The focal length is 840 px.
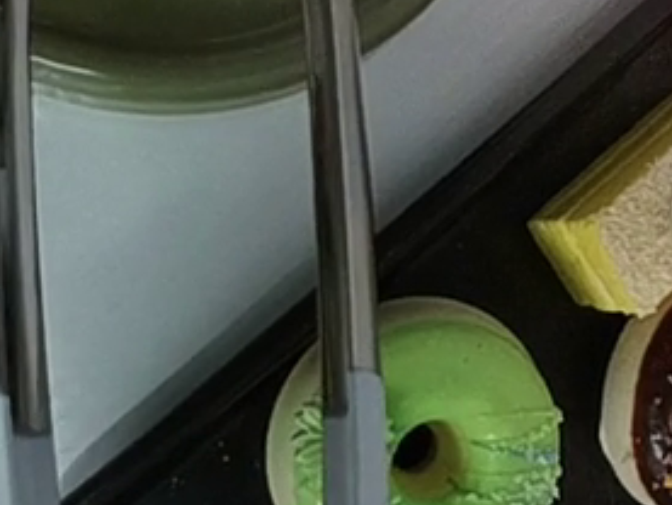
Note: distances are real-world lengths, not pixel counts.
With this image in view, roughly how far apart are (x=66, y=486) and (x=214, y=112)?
95 mm

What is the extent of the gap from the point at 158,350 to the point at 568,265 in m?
0.10

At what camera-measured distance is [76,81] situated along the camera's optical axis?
17.3 centimetres

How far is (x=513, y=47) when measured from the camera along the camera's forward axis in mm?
211

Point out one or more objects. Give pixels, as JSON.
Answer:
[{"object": "green doughnut", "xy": [413, 445]}, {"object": "black tray", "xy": [183, 469]}]

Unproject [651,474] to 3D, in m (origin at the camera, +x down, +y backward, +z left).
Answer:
(0.054, -0.195, -0.080)

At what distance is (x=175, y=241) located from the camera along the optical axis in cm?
19.1

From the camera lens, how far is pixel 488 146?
18.2 centimetres

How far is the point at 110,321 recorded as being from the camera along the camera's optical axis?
0.19 m

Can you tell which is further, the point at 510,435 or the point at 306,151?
the point at 306,151

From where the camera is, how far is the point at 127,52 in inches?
6.93

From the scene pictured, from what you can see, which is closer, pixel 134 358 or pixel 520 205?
pixel 134 358

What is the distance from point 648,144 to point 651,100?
3.0cm

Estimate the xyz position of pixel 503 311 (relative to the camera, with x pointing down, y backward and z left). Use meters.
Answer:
(0.015, -0.210, -0.043)

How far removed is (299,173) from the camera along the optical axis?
0.20 m

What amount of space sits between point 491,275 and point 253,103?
0.241 feet

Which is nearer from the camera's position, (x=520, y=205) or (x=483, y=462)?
(x=483, y=462)

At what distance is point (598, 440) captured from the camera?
8.62 inches
